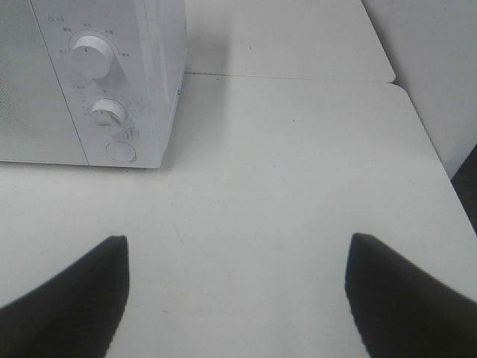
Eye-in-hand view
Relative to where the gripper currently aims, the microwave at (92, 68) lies 13.4 cm left and 3.0 cm up.
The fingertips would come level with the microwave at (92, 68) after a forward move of 26.9 cm.
